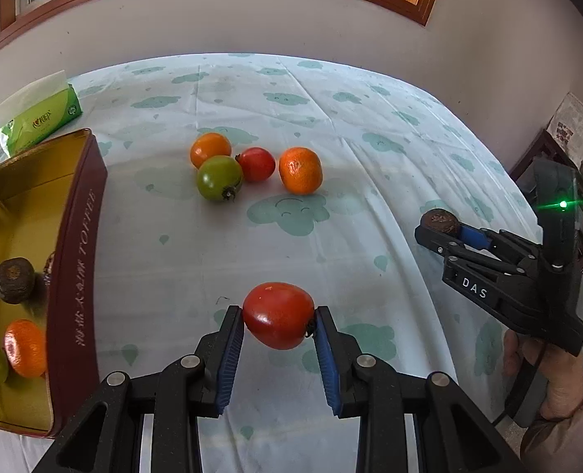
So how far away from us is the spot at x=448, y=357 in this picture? ~15.4 cm
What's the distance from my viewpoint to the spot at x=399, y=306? ~17.4 cm
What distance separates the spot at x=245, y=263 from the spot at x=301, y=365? ~7.6 cm
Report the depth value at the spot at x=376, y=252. ~19.8 cm
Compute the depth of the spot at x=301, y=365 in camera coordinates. ~13.8 cm
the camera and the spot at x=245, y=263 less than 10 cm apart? No
